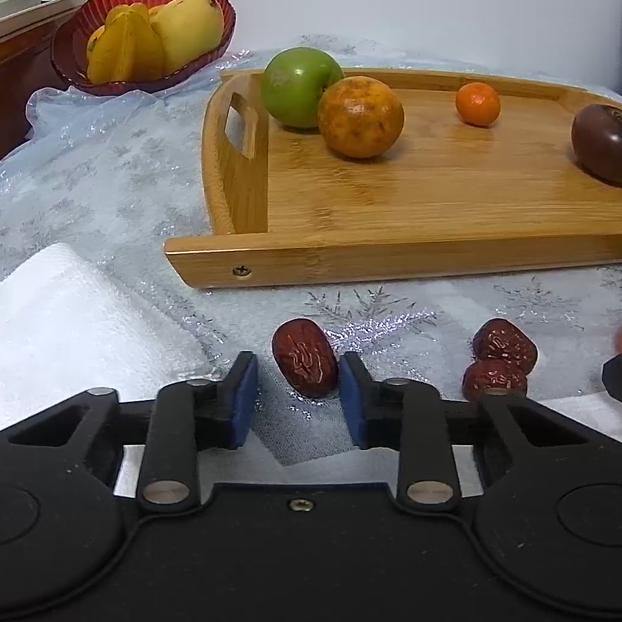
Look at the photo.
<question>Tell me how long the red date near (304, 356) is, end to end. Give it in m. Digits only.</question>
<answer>0.031</answer>
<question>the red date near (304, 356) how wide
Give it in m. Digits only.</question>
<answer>0.020</answer>
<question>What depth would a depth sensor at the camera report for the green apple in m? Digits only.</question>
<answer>0.279</answer>
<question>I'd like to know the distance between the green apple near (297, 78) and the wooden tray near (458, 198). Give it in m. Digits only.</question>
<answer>0.128</answer>
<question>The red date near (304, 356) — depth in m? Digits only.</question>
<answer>0.160</answer>
